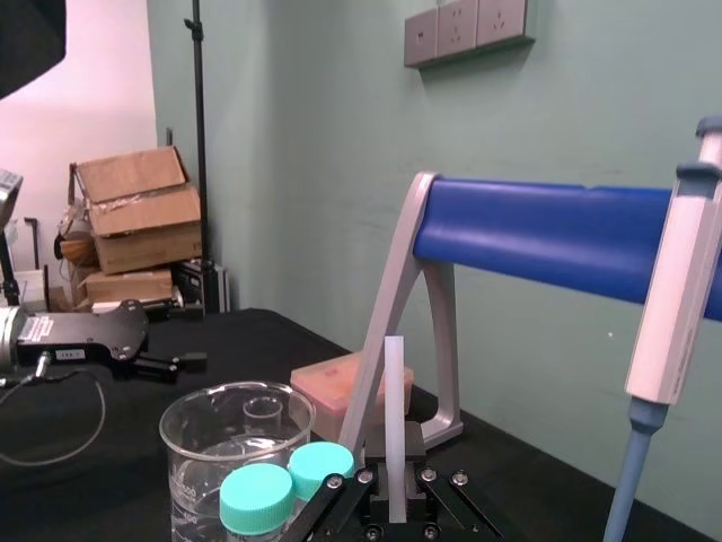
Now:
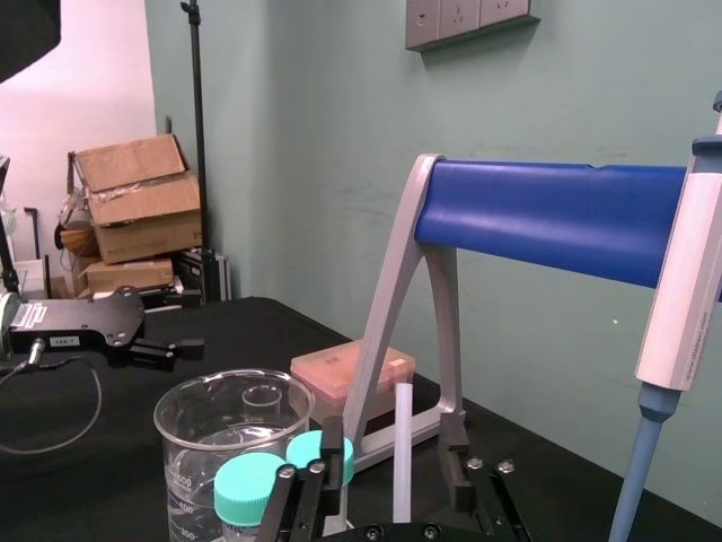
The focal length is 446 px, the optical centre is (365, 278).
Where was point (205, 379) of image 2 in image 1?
[209, 392]
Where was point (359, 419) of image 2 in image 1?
[358, 430]
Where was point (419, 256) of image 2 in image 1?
[417, 271]
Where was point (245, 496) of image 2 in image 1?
[250, 505]
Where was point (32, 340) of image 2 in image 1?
[38, 353]
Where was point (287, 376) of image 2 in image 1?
[288, 388]
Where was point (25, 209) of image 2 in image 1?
[25, 219]
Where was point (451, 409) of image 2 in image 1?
[449, 421]
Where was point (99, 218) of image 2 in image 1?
[100, 229]
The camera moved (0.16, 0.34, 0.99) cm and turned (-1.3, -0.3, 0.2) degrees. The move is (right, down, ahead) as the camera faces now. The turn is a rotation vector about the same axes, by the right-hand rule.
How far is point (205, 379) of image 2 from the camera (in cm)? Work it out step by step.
In image 1: (209, 392)
Lens distortion: small
Corrected for the turn = (209, 392) rotated by (1.3, 0.3, -0.2) degrees = (213, 382)
Disparity in x = 213 - 205 = 8 px, too small to triangulate
Estimated depth ~ 30.6 cm
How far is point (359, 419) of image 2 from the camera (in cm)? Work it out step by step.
In image 1: (358, 430)
Lens distortion: small
Corrected for the turn = (358, 430) rotated by (1.3, 0.3, -0.2) degrees = (361, 419)
Disparity in x = 361 - 359 = 2 px, too small to triangulate
Estimated depth ~ 37.4 cm
